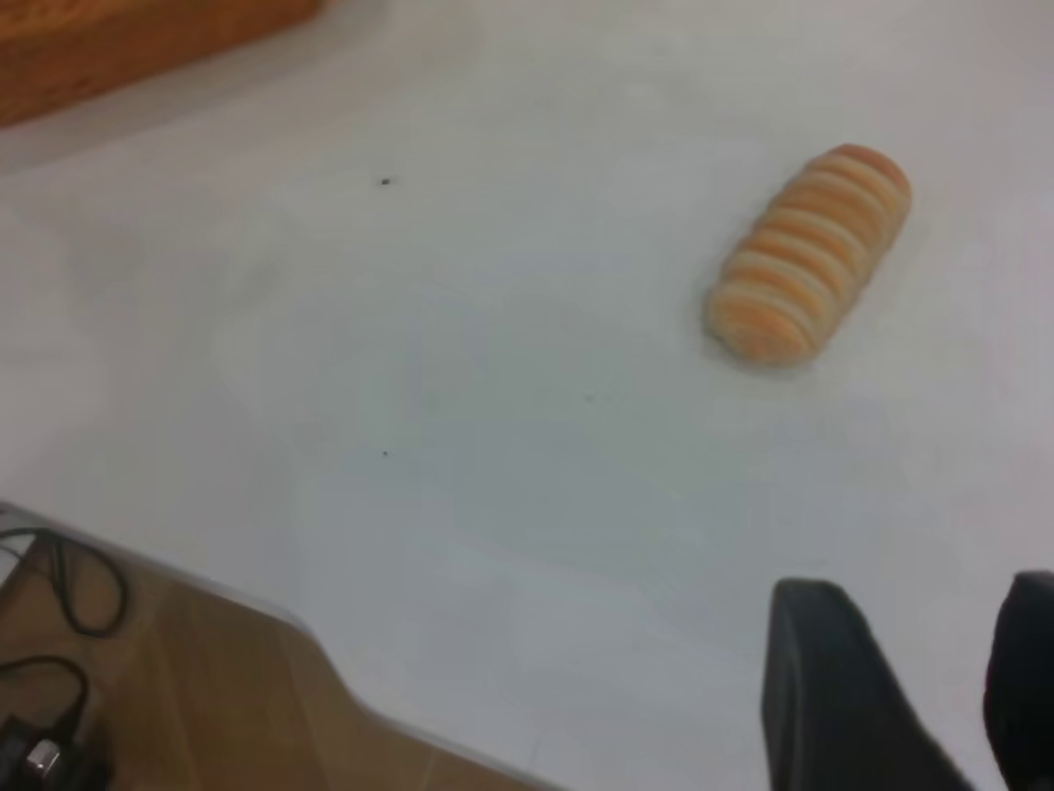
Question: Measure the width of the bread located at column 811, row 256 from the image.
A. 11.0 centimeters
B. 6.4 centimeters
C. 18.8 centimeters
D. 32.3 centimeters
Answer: B

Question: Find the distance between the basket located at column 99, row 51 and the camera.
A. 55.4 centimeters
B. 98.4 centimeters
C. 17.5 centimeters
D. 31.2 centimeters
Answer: A

